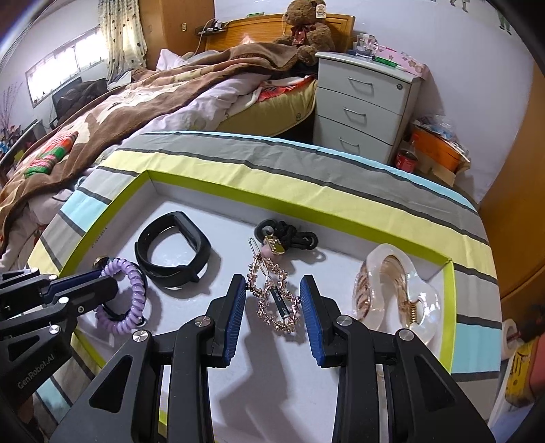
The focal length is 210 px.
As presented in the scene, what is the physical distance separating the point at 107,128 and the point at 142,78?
50.67 inches

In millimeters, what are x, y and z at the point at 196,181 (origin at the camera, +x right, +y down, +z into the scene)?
(-61, -39, 160)

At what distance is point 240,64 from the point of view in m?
0.613

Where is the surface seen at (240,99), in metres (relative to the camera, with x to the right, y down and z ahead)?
(-0.107, -0.457, 0.635)

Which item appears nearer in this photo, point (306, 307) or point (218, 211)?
point (306, 307)

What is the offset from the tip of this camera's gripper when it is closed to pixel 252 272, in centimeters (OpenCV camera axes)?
(-1.3, -0.9, 0.2)

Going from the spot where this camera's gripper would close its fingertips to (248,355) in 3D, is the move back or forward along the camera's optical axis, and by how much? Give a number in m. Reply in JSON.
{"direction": "back", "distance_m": 0.020}

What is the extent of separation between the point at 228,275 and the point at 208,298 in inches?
0.84

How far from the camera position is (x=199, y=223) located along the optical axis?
0.557ft

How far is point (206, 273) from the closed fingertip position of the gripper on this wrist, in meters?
0.049

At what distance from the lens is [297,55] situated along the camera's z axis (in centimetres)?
70.8

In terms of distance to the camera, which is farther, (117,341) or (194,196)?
(194,196)

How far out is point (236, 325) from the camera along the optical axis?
0.283 feet

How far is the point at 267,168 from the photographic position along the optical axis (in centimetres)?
21.6

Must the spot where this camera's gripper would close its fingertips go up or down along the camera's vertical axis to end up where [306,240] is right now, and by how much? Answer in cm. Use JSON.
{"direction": "up", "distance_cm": 2.9}

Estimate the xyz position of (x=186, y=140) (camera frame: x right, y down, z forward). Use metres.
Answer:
(-0.122, -0.127, 0.265)

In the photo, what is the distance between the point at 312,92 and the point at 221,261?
905 millimetres

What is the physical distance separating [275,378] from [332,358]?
5.7 cm

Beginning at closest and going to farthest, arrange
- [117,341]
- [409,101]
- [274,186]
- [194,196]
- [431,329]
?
[431,329], [117,341], [194,196], [274,186], [409,101]

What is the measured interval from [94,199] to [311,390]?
30.9 cm

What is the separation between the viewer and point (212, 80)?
55.6 centimetres

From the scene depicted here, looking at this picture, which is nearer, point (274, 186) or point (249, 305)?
point (249, 305)

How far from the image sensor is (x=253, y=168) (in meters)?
0.216

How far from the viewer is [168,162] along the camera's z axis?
23.3 cm

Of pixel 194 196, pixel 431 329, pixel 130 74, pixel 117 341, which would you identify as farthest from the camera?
pixel 130 74

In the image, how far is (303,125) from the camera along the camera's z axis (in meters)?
0.944

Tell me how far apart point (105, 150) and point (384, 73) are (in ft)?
2.975
